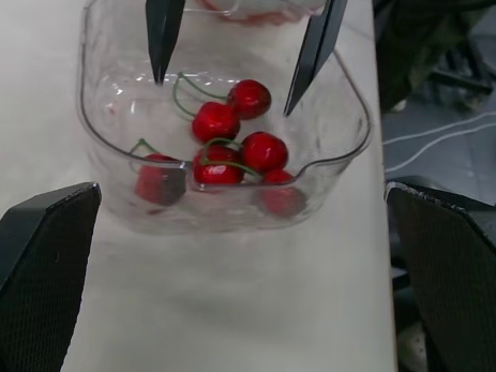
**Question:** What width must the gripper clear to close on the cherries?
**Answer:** Just about 3.1 cm.

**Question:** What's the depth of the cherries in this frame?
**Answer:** That's 27.6 cm.

